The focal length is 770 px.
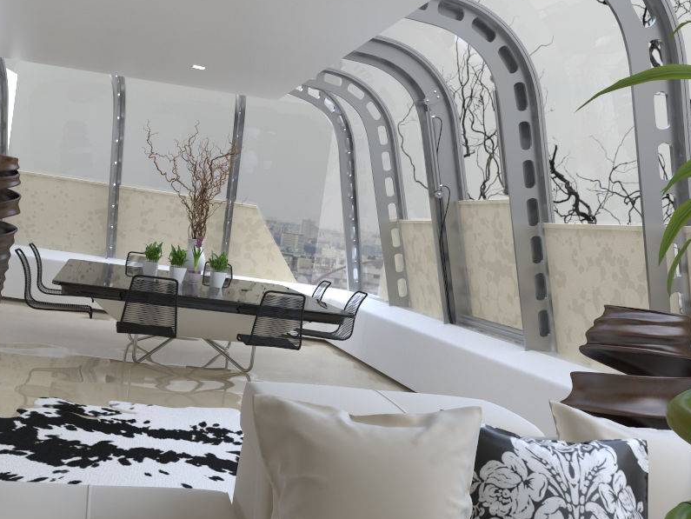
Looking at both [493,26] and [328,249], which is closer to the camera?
[493,26]

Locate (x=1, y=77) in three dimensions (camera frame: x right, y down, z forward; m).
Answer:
(-4.40, -2.32, 9.97)

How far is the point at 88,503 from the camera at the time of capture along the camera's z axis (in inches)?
88.2

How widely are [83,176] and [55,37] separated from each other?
10.8 feet

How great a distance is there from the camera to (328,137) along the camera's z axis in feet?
33.9

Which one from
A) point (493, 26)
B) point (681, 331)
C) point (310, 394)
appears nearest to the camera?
point (310, 394)

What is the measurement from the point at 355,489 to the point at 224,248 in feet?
29.2

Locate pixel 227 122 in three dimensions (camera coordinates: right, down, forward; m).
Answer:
(-1.56, -1.81, 10.25)

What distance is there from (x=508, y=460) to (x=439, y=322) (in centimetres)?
570

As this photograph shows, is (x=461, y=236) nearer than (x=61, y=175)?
Yes

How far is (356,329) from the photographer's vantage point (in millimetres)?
9202

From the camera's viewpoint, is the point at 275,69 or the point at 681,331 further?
the point at 275,69

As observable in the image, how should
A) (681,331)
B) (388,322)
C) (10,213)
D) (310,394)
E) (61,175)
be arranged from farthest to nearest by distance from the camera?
(61,175) → (10,213) → (388,322) → (681,331) → (310,394)

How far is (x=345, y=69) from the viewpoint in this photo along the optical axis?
8.47m

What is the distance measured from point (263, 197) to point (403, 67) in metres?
3.90

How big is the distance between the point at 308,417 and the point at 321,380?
5.70 metres

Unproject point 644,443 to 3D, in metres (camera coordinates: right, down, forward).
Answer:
(0.84, 0.52, 2.15)

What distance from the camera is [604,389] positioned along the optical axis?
3.61 metres

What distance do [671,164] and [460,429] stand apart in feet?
10.6

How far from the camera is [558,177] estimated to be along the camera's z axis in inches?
229

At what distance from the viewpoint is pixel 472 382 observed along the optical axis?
629cm

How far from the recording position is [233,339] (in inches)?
280

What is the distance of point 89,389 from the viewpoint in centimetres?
577
